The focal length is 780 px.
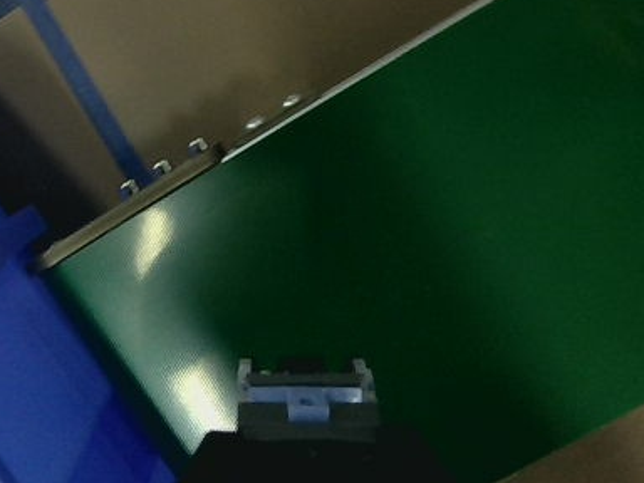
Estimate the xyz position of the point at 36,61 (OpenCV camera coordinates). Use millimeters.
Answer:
(-115, -73, 302)

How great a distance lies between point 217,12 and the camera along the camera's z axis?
0.300m

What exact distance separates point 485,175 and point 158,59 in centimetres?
13.9

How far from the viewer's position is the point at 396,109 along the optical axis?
0.242m

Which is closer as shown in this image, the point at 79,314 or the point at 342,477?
the point at 342,477

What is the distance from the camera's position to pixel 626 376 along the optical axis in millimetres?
263

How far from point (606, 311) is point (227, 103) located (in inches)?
6.18

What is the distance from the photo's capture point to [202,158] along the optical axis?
246 mm

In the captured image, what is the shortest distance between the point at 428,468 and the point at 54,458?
0.461 ft

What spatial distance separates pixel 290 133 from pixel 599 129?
0.094 metres

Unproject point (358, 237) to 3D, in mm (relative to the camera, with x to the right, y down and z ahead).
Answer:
(11, -1, 250)

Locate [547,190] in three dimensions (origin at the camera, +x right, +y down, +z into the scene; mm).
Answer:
(70, -16, 250)

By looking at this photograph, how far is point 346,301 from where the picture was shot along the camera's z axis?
25.5cm

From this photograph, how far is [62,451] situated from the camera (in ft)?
0.768

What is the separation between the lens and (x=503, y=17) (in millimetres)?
237

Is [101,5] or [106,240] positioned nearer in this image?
[106,240]

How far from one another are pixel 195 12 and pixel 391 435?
0.210 m

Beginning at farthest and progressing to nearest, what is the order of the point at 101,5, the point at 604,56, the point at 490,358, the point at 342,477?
the point at 101,5 → the point at 490,358 → the point at 604,56 → the point at 342,477

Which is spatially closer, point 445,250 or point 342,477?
point 342,477

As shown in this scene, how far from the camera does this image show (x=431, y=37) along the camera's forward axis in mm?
237

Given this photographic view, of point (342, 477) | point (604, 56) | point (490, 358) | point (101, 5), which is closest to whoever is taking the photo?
point (342, 477)

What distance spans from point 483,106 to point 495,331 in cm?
7.2

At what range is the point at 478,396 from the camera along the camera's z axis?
0.866 ft
